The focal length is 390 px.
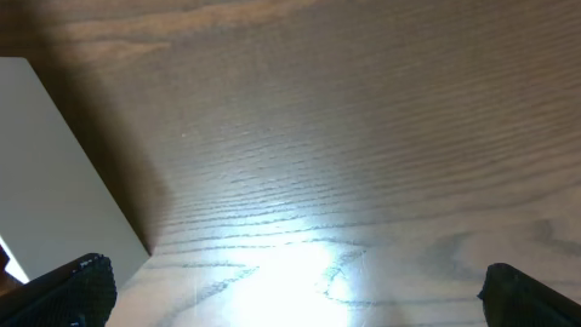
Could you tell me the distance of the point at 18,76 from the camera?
27.9cm

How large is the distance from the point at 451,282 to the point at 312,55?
0.202 meters

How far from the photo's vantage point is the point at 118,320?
0.343 metres

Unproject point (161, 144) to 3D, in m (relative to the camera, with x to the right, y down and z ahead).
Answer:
(-0.098, -0.015, 0.302)

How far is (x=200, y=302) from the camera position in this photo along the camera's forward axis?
1.085 ft

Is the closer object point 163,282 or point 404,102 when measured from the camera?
point 404,102

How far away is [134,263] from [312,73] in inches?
7.78

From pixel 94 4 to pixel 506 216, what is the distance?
339mm

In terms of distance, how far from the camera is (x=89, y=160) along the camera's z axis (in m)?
0.311

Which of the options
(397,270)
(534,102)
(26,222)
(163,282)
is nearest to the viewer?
(26,222)

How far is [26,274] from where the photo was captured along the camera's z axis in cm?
21.9

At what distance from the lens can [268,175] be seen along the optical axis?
0.979ft

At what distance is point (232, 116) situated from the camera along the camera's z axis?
0.954 ft

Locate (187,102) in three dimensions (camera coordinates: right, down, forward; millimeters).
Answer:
(-76, -46, 292)

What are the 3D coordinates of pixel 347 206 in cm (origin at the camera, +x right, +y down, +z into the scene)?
(4.3, 3.2, 29.8)

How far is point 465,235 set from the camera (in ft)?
0.963

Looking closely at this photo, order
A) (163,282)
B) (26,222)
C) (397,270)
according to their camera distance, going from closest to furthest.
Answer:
1. (26,222)
2. (397,270)
3. (163,282)

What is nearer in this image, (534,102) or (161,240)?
(534,102)

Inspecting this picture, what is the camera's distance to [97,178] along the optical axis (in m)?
0.310

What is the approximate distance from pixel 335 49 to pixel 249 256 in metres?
0.172

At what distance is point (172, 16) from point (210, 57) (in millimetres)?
39

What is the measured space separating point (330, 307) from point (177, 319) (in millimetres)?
129
